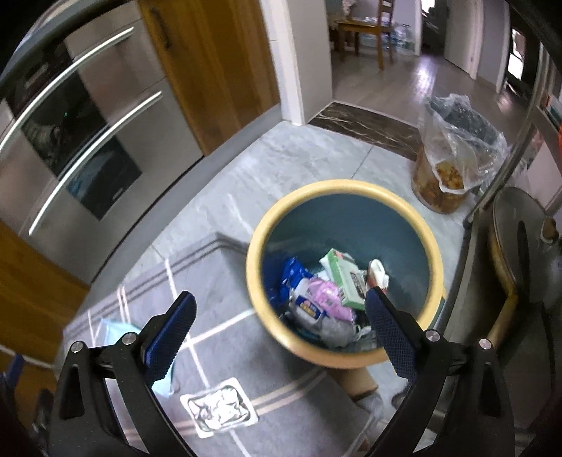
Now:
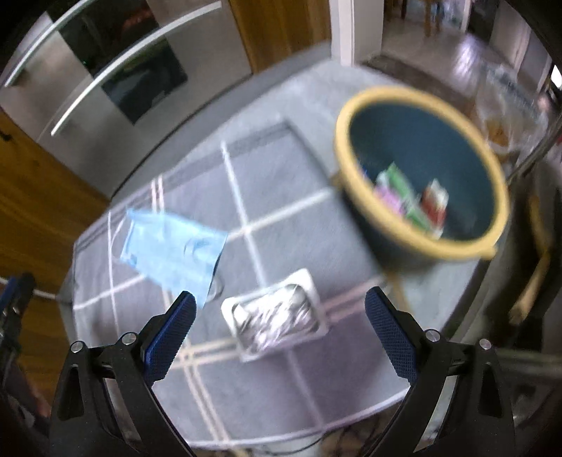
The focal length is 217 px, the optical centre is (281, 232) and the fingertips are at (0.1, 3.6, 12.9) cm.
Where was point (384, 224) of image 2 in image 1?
[287, 349]
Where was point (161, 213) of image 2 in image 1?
[128, 321]
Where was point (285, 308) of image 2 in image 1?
[224, 403]
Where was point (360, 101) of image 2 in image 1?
[279, 209]
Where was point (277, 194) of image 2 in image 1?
[210, 313]
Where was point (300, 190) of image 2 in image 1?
[227, 309]
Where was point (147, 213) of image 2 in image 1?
[117, 322]
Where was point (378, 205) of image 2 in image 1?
[280, 336]
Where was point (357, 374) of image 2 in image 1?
[288, 449]
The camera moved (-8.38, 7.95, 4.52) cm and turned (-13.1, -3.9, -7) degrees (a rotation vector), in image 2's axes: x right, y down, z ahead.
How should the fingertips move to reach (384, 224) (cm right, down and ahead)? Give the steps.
Match in image 1: (287, 349)
Lens distortion: too large to triangulate
Estimated depth ≈ 18.0 cm
Right of the camera ≈ 9.3 cm
Down from the camera ≈ -0.8 cm
From the fingertips = (right, down, depth) - fingertips = (9.3, -0.8, 18.0) - (0.1, 3.6, 12.9) = (9.2, -4.4, 5.1) cm
Between the fingers? no
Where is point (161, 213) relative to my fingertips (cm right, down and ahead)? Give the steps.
Match in image 1: (128, 321)
Lens distortion: too large to triangulate
Estimated depth ≈ 26.1 cm
Right of the camera ≈ -16.3 cm
Down from the camera ≈ -2.7 cm
From the fingertips = (right, down, depth) - fingertips = (-16.3, -2.7, 26.1) - (0.1, 3.6, 12.9) = (-16.4, -6.3, 13.2) cm
Between the fingers? no
